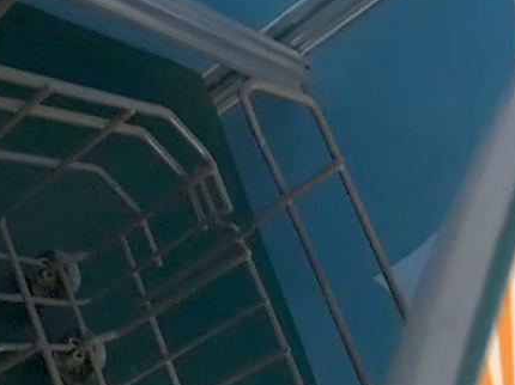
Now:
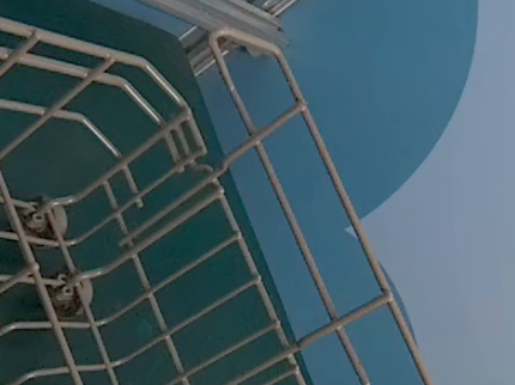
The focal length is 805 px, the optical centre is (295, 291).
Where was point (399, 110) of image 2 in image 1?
[432, 156]
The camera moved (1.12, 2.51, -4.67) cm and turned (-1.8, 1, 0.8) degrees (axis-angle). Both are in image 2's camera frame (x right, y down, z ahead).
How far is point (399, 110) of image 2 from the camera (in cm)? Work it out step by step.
In image 1: (432, 156)
Lens distortion: small, but non-square pixels can throw off triangulation
Estimated depth ≈ 85.1 cm
